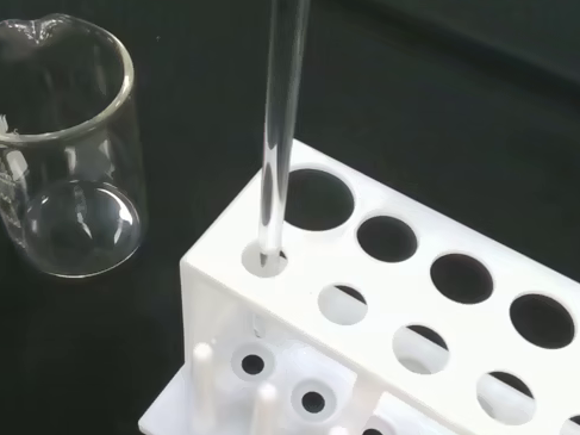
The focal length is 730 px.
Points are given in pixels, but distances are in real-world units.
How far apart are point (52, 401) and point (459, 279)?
0.613ft

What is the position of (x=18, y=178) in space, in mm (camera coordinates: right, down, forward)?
(-104, -15, 278)

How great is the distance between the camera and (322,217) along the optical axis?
36.5 cm

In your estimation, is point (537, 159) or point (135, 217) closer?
point (135, 217)

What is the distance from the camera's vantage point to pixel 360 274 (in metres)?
0.248

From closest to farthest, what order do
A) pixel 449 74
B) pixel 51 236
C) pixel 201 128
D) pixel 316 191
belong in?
pixel 51 236, pixel 316 191, pixel 201 128, pixel 449 74

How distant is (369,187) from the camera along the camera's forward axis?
273 mm

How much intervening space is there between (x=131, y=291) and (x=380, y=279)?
137mm

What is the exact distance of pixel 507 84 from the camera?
446 millimetres

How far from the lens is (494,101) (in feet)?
1.429

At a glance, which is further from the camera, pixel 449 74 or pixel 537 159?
pixel 449 74

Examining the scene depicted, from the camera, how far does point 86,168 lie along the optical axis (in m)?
0.281

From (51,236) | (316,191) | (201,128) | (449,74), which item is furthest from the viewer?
(449,74)

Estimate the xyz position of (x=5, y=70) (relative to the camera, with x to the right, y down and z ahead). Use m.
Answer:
(-0.116, -0.060, 0.297)

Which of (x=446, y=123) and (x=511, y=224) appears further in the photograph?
(x=446, y=123)

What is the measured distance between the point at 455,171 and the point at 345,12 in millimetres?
141

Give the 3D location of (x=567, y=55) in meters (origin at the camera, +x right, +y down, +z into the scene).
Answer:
(0.173, -0.101, 0.466)

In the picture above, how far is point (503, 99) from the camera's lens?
437 millimetres

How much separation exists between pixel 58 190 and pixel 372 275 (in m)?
0.130

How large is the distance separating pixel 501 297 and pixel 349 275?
0.051m

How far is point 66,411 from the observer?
0.977 ft

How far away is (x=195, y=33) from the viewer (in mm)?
450

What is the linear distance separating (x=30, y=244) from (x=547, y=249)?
0.250 m
